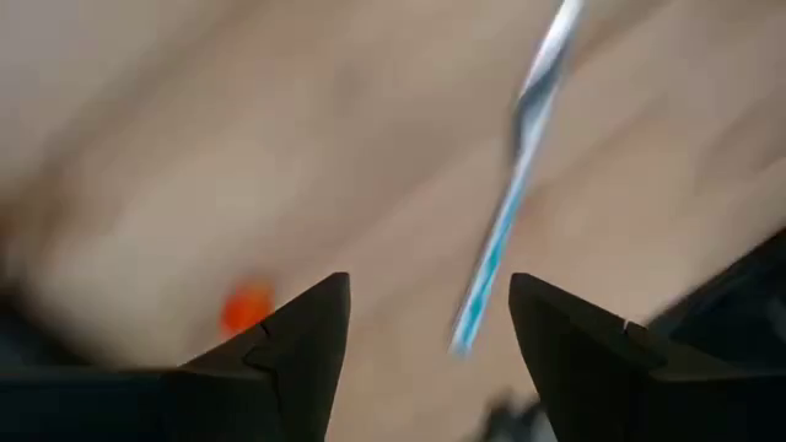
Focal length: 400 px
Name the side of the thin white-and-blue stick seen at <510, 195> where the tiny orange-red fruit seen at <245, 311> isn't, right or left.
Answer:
right
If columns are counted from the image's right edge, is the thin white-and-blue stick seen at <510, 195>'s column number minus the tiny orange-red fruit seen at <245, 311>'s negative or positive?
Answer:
negative
